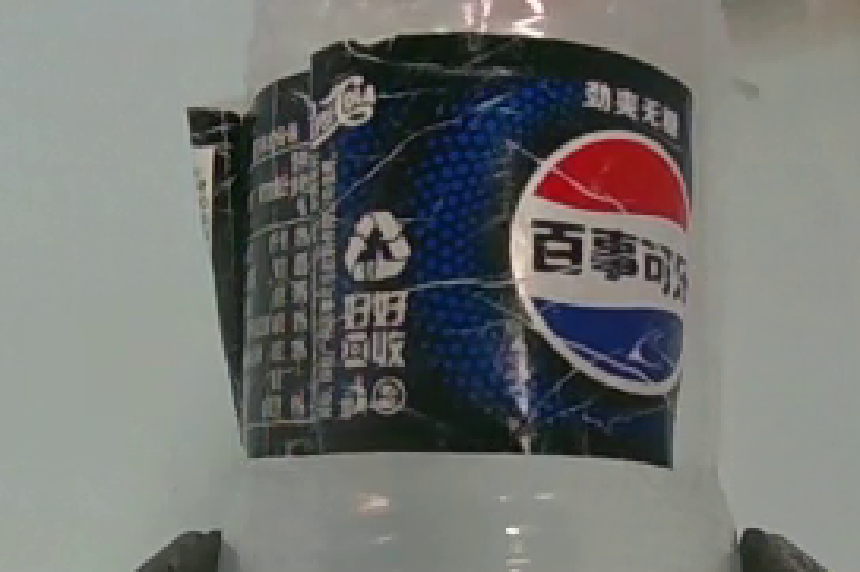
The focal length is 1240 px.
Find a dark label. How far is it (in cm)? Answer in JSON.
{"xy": [469, 203], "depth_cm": 11.9}
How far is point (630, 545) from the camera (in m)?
0.122
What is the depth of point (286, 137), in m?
0.128
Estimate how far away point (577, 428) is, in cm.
12.0
